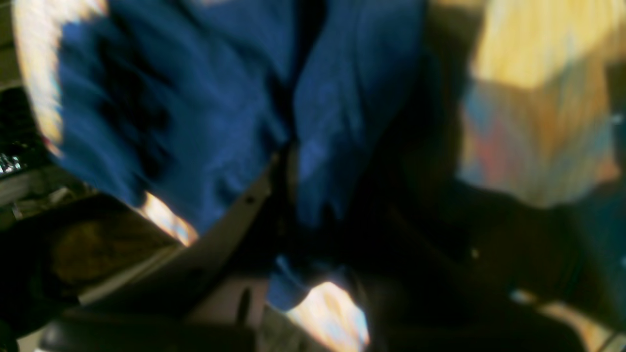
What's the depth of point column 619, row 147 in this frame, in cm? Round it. Approximately 8 centimeters
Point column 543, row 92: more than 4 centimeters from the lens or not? Yes
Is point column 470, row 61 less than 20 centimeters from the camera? Yes
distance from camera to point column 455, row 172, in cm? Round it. Approximately 10 centimeters
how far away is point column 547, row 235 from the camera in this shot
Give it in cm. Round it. Approximately 10 centimeters
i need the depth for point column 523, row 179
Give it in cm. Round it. Approximately 9 centimeters
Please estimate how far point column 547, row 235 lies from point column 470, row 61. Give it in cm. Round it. Approximately 7 centimeters
